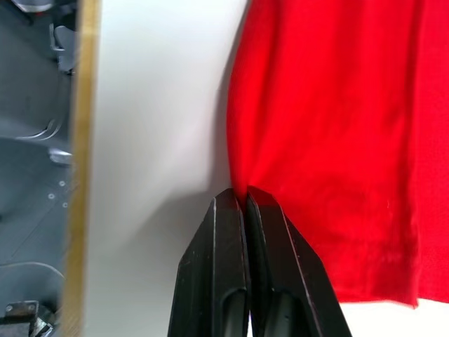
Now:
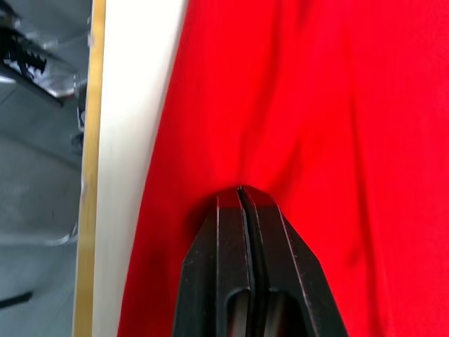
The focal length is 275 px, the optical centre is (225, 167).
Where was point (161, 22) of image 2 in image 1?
out of view
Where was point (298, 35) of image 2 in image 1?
out of view
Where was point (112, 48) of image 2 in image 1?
out of view
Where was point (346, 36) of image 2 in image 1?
out of view
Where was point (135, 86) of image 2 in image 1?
out of view
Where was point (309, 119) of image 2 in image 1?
out of view
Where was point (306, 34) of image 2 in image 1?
out of view
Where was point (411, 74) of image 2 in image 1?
out of view
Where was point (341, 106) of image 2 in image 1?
out of view
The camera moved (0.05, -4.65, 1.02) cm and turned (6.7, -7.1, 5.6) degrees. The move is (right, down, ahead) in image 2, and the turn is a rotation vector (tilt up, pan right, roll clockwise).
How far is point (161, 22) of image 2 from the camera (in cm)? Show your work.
Same point in image 1: out of view, so can't triangulate
Estimated depth ~ 11.9 cm
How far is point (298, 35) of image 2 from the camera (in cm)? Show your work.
Same point in image 1: out of view, so can't triangulate
Estimated depth ~ 10.1 cm
